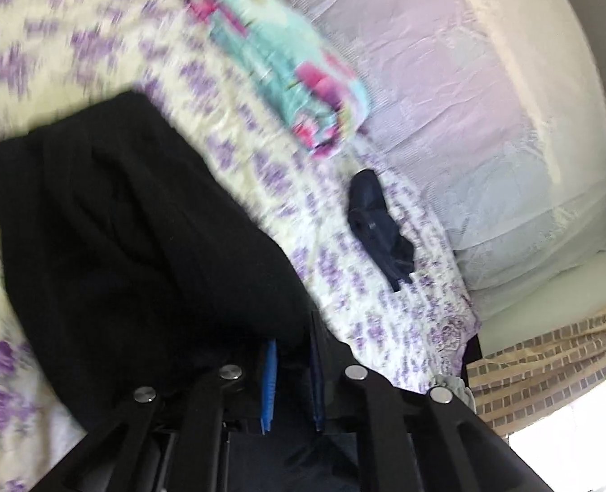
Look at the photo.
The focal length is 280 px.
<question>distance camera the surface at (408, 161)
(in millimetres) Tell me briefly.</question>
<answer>Approximately 826 mm.</answer>
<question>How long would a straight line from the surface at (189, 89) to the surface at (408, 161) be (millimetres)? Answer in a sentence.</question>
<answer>That's roughly 743 mm.</answer>
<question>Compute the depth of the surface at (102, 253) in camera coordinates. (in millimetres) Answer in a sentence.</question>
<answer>Its depth is about 121 mm.</answer>
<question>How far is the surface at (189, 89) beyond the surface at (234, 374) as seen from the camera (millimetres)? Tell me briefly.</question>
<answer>Close to 187 mm.</answer>
